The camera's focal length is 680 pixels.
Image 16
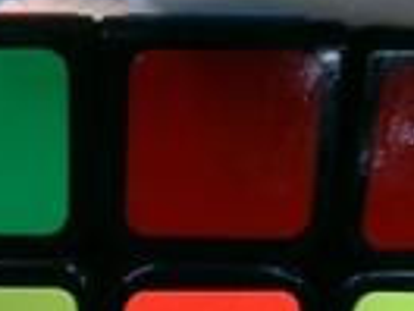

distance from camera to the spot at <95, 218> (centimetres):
6.3
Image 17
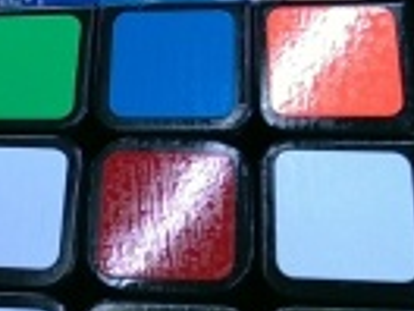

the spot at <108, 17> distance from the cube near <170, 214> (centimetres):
3.0
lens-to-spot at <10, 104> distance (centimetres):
8.8
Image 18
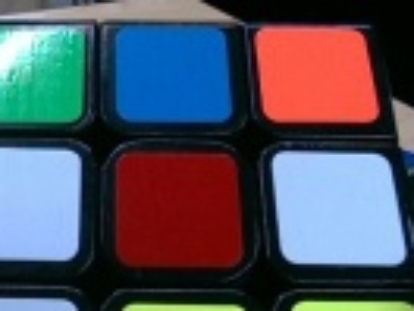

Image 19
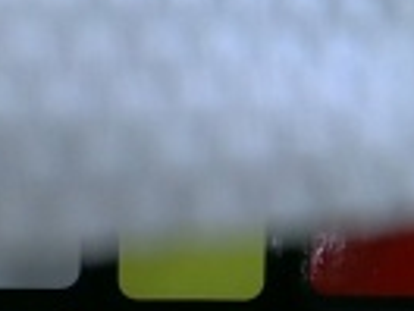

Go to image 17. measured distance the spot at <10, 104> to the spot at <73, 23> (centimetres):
1.5
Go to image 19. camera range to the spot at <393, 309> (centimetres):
8.1
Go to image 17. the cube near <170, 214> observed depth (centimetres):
8.3
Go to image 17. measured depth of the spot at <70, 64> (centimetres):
9.1
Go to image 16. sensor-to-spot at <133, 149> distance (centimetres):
6.3
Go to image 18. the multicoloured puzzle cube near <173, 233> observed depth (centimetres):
8.4
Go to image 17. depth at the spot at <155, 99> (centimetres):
8.9
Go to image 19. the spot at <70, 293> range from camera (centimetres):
7.5
